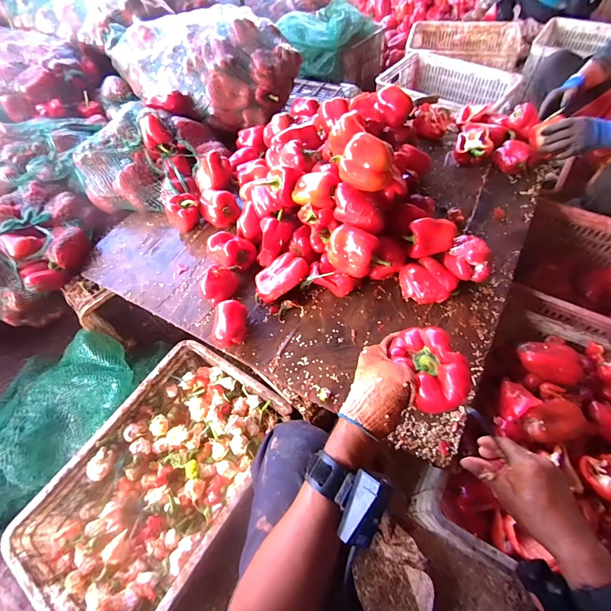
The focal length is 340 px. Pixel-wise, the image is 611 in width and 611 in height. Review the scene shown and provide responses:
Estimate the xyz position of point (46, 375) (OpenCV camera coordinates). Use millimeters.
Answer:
(-679, 183, 888)

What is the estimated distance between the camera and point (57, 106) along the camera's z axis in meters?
1.129

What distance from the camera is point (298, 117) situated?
1.093m

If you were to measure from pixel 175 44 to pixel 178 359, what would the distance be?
98.5 centimetres

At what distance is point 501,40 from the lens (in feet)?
5.719

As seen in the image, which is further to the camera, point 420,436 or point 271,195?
point 271,195

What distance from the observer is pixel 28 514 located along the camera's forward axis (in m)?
0.671

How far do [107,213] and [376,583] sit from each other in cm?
118.9

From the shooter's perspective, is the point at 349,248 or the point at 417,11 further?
the point at 417,11

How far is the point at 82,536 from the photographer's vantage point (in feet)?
2.211

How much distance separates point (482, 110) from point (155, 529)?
4.727ft

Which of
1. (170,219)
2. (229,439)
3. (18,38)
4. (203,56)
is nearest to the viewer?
(229,439)

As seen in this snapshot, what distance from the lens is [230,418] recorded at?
0.762m

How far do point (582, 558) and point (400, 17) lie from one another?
2795mm

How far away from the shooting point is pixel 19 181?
973 mm

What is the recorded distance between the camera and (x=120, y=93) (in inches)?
46.78

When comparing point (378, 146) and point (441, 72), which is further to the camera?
point (441, 72)

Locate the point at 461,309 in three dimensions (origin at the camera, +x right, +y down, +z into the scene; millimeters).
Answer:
(342, 9, 743)

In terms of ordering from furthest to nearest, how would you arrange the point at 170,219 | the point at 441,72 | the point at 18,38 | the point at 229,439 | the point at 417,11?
the point at 417,11 → the point at 441,72 → the point at 18,38 → the point at 170,219 → the point at 229,439

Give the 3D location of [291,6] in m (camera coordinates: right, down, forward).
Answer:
(-0.083, -1.817, 2.062)

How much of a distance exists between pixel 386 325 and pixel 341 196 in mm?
288

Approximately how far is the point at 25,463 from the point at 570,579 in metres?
1.090

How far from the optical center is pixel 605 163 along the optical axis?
41.66 inches
